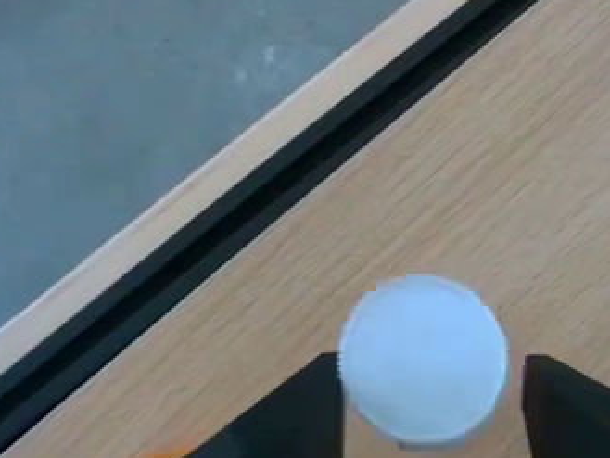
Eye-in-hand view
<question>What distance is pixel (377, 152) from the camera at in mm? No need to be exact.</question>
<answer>163 millimeters.</answer>
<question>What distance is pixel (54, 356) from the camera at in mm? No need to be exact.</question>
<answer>201 millimeters.</answer>
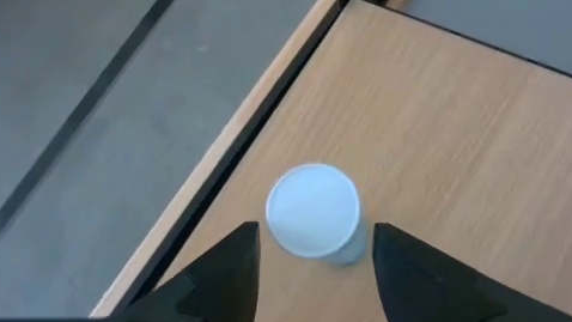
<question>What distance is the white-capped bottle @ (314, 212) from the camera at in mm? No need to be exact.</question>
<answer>104 millimeters.</answer>
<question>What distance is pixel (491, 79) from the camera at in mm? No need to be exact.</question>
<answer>164 millimeters.</answer>
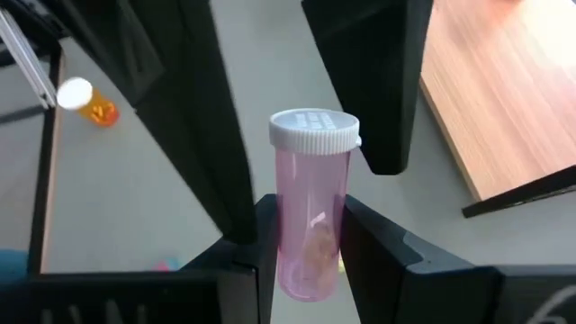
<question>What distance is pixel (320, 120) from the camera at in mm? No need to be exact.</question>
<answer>87 millimeters.</answer>
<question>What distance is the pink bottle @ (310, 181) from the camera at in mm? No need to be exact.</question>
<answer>84 millimeters.</answer>
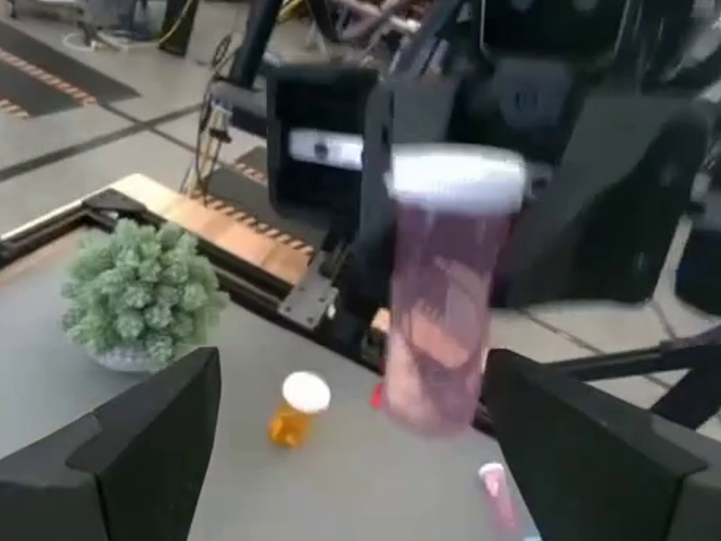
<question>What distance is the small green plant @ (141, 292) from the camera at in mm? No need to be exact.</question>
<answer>400 millimeters.</answer>
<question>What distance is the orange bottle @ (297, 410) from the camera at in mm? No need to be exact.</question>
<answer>465 millimeters.</answer>
